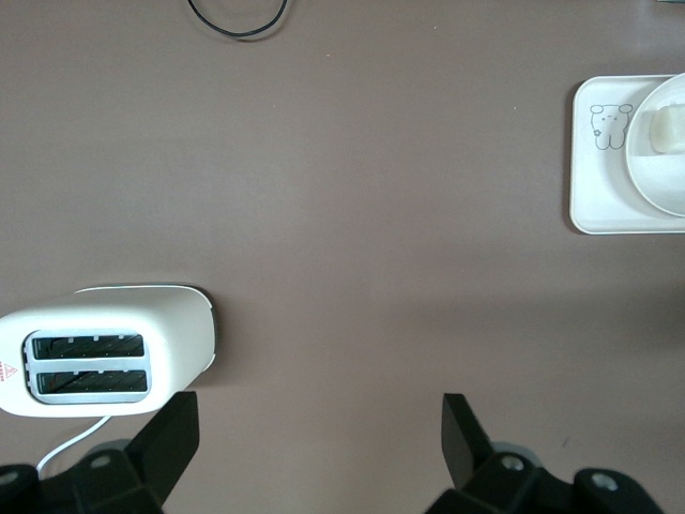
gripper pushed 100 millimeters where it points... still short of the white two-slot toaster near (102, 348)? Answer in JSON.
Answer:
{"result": true}
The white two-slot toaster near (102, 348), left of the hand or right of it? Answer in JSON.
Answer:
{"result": "left"}
